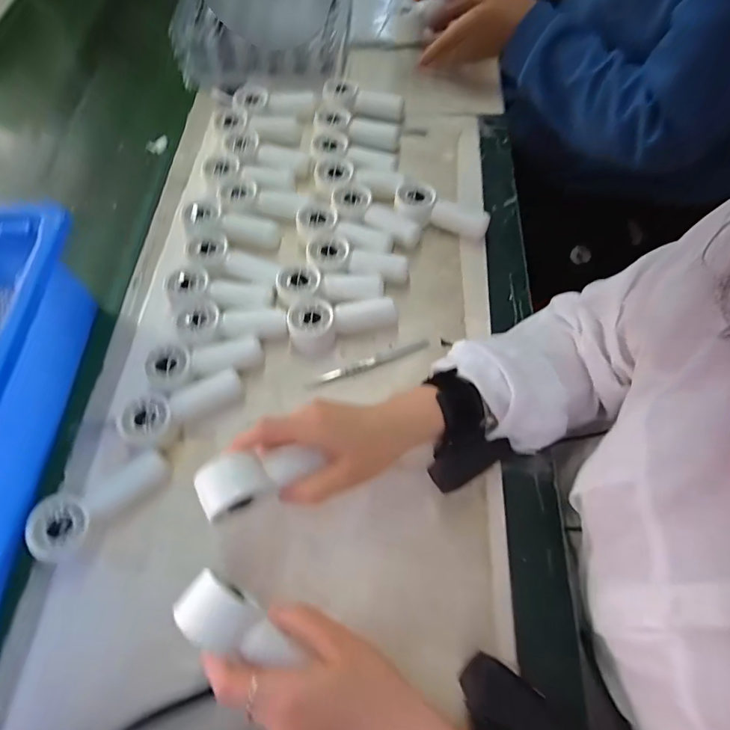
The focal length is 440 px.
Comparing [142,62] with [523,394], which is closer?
[523,394]

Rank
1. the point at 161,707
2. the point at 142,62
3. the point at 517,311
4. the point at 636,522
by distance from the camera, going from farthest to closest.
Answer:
the point at 142,62 > the point at 517,311 > the point at 161,707 > the point at 636,522

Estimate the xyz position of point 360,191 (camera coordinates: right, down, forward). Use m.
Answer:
(-0.006, -0.200, 0.510)

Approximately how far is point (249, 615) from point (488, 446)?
219mm

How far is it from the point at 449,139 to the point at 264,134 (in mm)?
245

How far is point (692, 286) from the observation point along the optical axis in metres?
0.247

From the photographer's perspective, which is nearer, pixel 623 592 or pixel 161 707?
pixel 623 592

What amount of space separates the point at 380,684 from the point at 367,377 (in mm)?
248

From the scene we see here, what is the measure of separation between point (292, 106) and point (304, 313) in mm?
331

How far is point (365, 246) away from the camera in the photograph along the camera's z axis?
19.01 inches

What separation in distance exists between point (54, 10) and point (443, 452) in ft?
3.869

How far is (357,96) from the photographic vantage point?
1.929ft

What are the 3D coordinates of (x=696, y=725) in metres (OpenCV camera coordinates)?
(0.160, 0.174, 0.214)

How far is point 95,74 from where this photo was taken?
1.012 meters

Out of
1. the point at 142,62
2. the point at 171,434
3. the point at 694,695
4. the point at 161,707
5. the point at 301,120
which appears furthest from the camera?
the point at 142,62

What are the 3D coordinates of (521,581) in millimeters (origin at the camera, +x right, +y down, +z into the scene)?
(128, 176, 360)

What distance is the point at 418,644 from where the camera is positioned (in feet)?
1.117

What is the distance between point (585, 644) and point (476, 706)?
10.9cm

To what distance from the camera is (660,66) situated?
468mm

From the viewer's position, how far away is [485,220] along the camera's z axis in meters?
0.498

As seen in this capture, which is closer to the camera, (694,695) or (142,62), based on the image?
(694,695)

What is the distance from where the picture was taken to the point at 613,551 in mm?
279

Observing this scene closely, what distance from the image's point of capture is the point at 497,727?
0.906 feet
